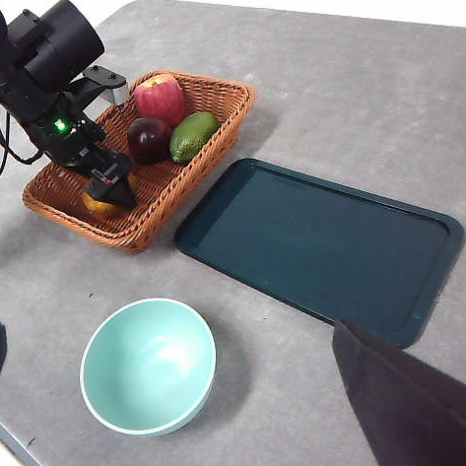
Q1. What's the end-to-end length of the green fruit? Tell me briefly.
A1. About 7.5 cm.

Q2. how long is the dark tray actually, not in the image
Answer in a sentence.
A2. It's 27.1 cm long.

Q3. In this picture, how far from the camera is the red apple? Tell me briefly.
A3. 59.6 cm or so.

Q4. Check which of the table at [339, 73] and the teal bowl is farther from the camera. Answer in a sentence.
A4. The table is farther.

